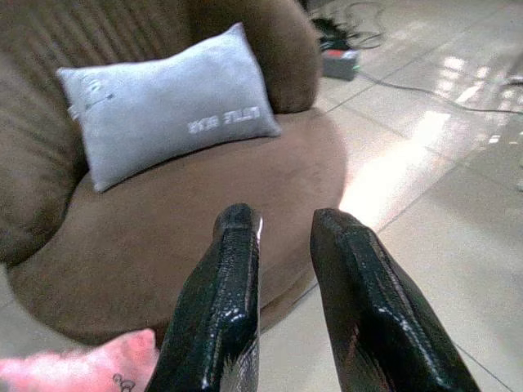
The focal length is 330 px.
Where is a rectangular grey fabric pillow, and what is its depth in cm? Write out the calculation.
Pixel: (167, 102)
Edge pixels: (81, 130), (261, 73)
Size in pixels = √((261 − 81)² + (130 − 73)²) = 189 px
Physical size ≈ 37.6 cm
Depth = focal length × physical size ÷ size in pixels = 330 × 37.6 ÷ 189 = 65.7 cm
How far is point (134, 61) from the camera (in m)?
0.762
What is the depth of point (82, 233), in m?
0.607
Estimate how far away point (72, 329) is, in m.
0.520
